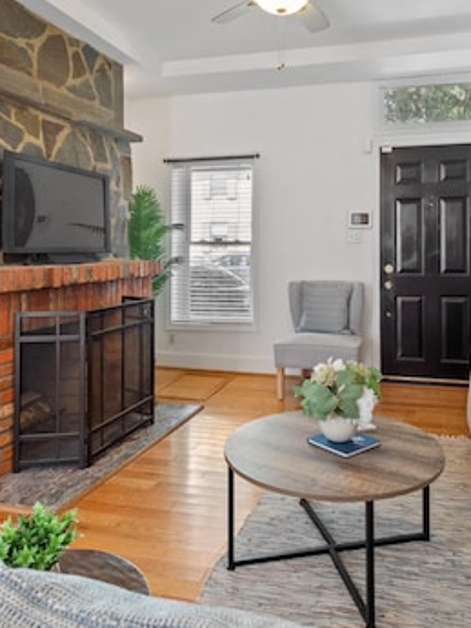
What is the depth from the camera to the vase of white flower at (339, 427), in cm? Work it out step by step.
Edges: (318, 426), (356, 426)
Real size across the line of sight: about 14.1 cm
Apparent size = 356 - 318 = 38 px
Focal length: about 530 px
Depth = focal length * real size / apparent size = 530 * 14.1 / 38 = 196.7 cm
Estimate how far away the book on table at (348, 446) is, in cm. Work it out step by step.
Edges: (308, 443), (380, 444)
Real size across the line of sight: about 26.5 cm
Apparent size = sqrt((380 - 308)^2 + (444 - 443)^2) = 72 px
Depth = focal length * real size / apparent size = 530 * 26.5 / 72 = 195.1 cm
